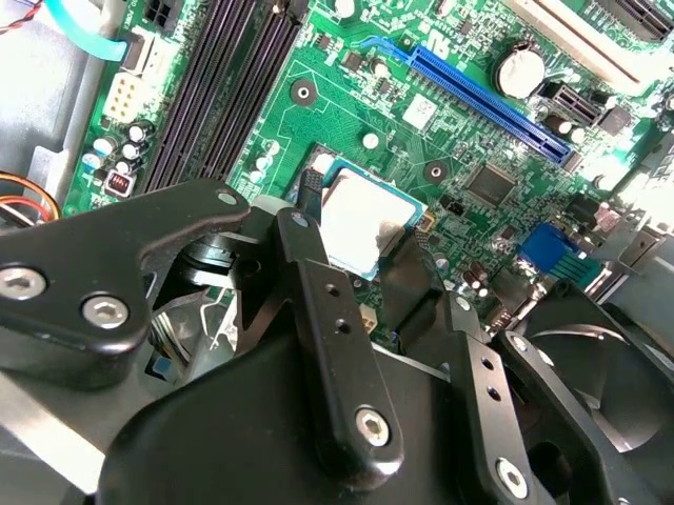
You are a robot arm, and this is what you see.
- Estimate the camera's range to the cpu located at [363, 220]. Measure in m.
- 0.149 m
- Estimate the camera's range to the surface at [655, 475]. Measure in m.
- 0.121 m
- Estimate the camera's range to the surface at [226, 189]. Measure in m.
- 0.110 m
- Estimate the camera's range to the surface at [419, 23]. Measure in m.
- 0.177 m
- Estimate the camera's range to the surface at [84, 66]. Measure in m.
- 0.192 m
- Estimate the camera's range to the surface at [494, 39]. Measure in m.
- 0.181 m
